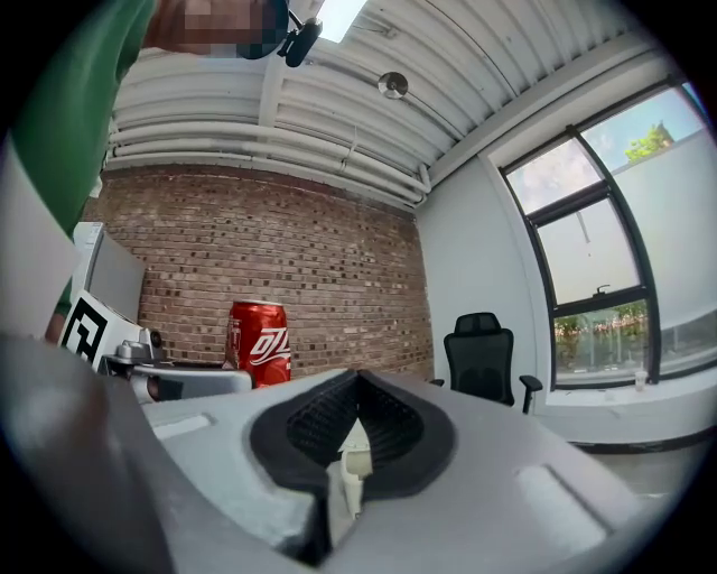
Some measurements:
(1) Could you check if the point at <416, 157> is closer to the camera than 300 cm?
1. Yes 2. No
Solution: 1.
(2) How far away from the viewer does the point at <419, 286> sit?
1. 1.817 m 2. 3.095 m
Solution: 1.
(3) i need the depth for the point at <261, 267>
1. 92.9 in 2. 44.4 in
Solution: 2.
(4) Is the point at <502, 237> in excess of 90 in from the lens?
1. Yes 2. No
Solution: 2.
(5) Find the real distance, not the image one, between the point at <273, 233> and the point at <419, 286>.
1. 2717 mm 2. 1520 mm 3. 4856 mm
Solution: 2.
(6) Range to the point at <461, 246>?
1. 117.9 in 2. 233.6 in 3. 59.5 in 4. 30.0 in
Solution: 3.
